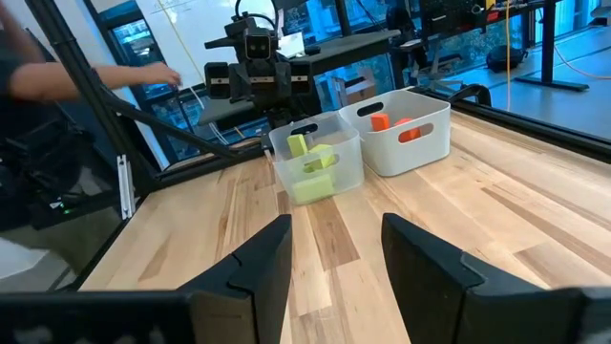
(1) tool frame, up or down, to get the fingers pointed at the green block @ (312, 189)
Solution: down
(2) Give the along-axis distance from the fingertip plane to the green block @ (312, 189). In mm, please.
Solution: 348 millimetres
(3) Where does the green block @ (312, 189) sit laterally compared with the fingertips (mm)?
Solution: left 11 millimetres
